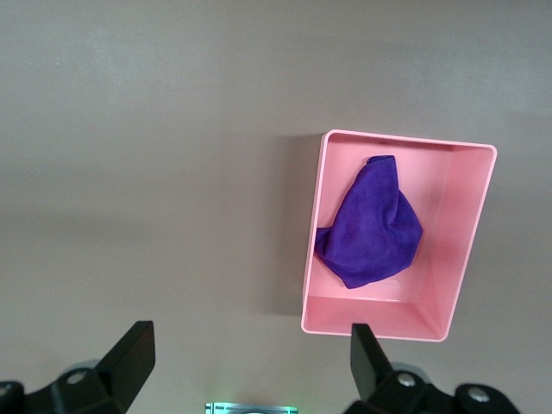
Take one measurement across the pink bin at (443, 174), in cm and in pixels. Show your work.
Physical size ~ 33.1 cm
Edge pixels: (385, 337), (409, 138)
Size in pixels = sqrt((409 - 385)**2 + (337 - 138)**2) = 200 px
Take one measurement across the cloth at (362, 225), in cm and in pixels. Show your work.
Physical size ~ 17.2 cm
Edge pixels: (349, 190), (383, 278)
Size in pixels = sqrt((383 - 349)**2 + (278 - 190)**2) = 94 px
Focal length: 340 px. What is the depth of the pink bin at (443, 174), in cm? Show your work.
Distance = focal length * physical size / size in pixels = 340 * 33.1 / 200 = 56.3 cm
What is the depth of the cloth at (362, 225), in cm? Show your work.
Distance = focal length * physical size / size in pixels = 340 * 17.2 / 94 = 62.2 cm
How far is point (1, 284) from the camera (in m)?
0.619
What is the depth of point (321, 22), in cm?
50.3
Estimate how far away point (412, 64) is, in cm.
51.9
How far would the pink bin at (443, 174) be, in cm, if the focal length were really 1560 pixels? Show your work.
Distance = focal length * physical size / size in pixels = 1560 * 33.1 / 200 = 258.2 cm
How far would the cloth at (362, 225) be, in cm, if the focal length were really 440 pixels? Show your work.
Distance = focal length * physical size / size in pixels = 440 * 17.2 / 94 = 80.5 cm
